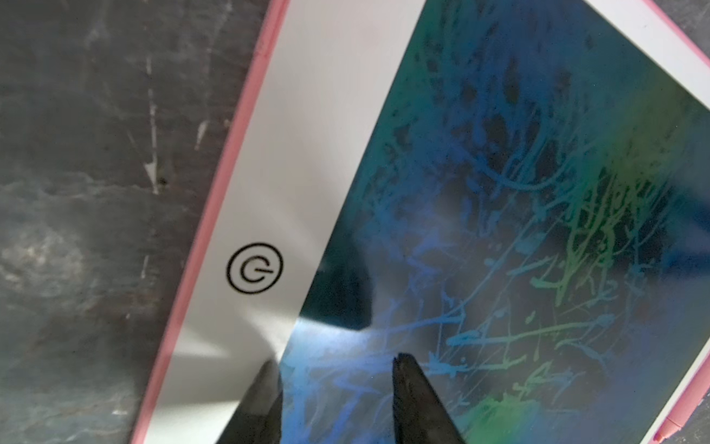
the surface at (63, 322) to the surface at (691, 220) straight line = 213 millimetres
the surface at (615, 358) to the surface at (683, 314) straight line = 44 millimetres
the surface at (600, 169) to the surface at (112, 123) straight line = 136 millimetres
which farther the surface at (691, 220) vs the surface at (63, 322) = The surface at (691, 220)
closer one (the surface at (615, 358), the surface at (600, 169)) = The surface at (600, 169)
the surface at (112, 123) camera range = 64 millimetres
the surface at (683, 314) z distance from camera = 187 millimetres
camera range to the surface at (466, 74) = 86 millimetres
